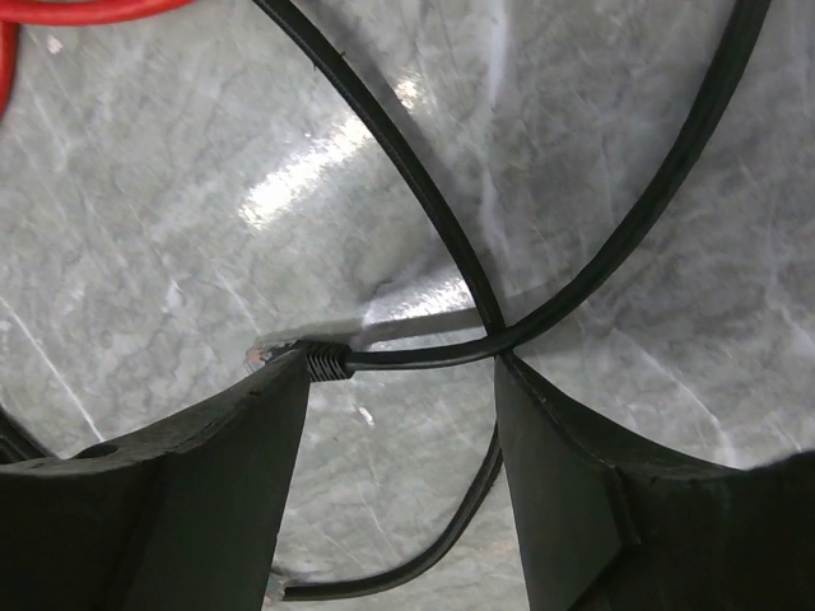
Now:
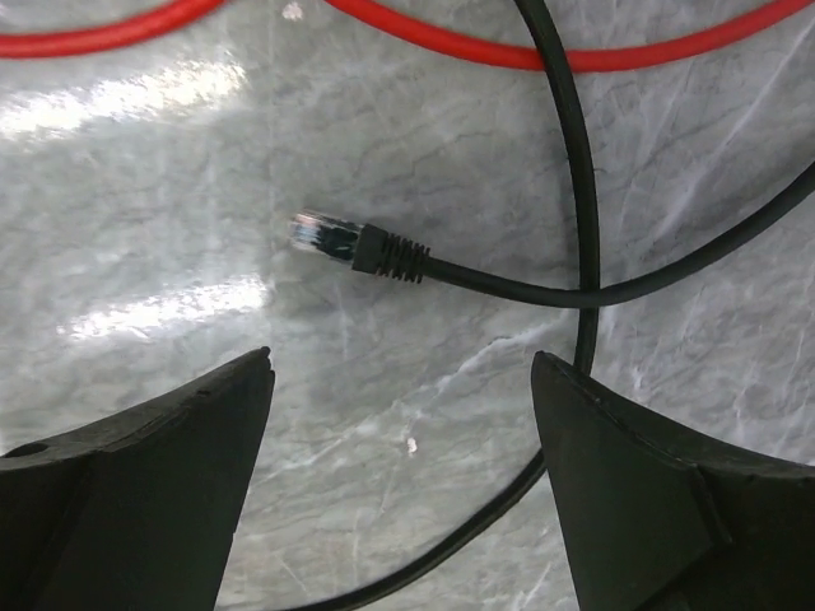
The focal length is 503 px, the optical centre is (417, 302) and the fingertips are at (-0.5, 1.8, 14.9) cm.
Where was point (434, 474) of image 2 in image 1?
[405, 443]
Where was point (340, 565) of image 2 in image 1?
[374, 539]
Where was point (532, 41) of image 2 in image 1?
out of view
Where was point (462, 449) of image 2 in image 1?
[417, 414]
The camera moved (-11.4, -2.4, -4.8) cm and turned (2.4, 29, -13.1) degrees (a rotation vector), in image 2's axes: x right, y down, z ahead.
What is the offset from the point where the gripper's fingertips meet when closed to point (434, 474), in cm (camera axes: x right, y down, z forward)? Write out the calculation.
In image 1: (405, 443)
Lens distortion: small
With the camera's turn undone = (405, 443) rotated by (-2.4, -29, 13.1) degrees = (78, 453)
Shift in x = 78 - 434 = -356 px
Pixels from centre = 78 - 417 = -339 px
Depth = (focal length * move right - pixels from centre * move ahead) / shift = (503 * (-11.4) - (-339) * (-4.8)) / (-356) = (-5734.2 - 1627.2) / (-356) = -7361.4 / (-356) = 20.7 cm
Right of the camera = (x - centre x) * depth / focal length = (434 - 417) * 20.7 / 503 = 0.7 cm
Down from the camera = (y - centre y) * depth / focal length = (474 - 302) * 20.7 / 503 = 7.1 cm
From the fingertips = (right, down, depth) - fingertips = (0.7, 7.1, 20.7) - (-0.5, 1.8, 14.9) = (1.2, 5.3, 5.8) cm
If I closed now, would that point be between the fingertips? no
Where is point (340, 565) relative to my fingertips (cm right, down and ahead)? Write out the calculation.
In image 1: (374, 539)
Lens distortion: small
With the camera's turn undone = (374, 539) rotated by (-2.4, -29, 13.1) degrees = (-1, 572)
Shift in x = -1 - 340 = -341 px
Pixels from centre = -1 - 417 = -418 px
Depth = (focal length * move right - pixels from centre * move ahead) / shift = (503 * (-11.4) - (-418) * (-4.8)) / (-341) = (-5734.2 - 2006.4) / (-341) = -7740.6 / (-341) = 22.7 cm
Right of the camera = (x - centre x) * depth / focal length = (340 - 417) * 22.7 / 503 = -3.5 cm
Down from the camera = (y - centre y) * depth / focal length = (565 - 302) * 22.7 / 503 = 11.9 cm
From the fingertips = (right, down, depth) - fingertips = (-3.5, 11.9, 22.7) - (-0.5, 1.8, 14.9) = (-3.0, 10.1, 7.8) cm
If I closed now, would that point be between the fingertips? no
